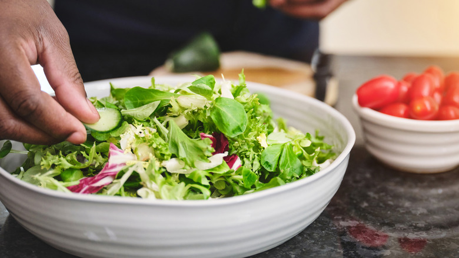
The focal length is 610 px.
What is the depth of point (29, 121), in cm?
41.6
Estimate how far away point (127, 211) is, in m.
0.39
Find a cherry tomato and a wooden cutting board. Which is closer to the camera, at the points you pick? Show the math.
Cherry tomato: at (378, 92), depth ≈ 58.5 cm
Wooden cutting board: at (266, 72), depth ≈ 86.6 cm
Comparison: 58.5 < 86.6
Closer: cherry tomato
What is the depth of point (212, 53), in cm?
85.8
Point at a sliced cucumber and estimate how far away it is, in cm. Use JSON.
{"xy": [106, 120], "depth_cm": 46.4}
